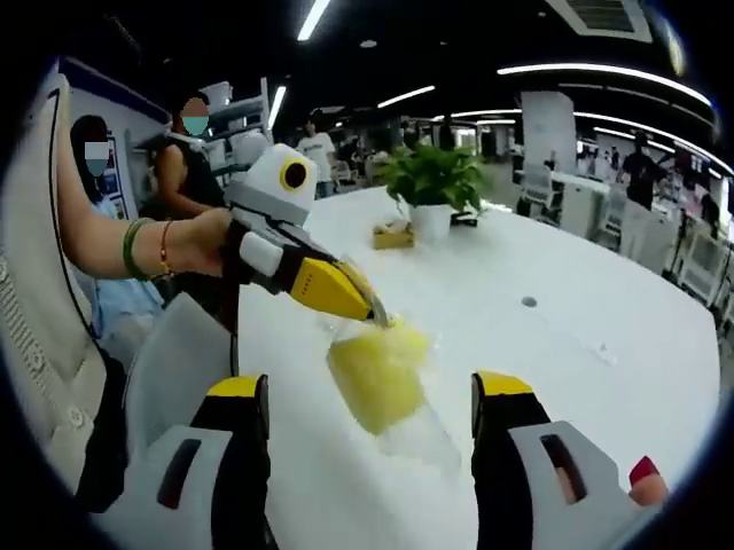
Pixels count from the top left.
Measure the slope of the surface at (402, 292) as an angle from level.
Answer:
approximately 0°
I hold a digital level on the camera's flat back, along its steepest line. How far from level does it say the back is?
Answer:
approximately 61°
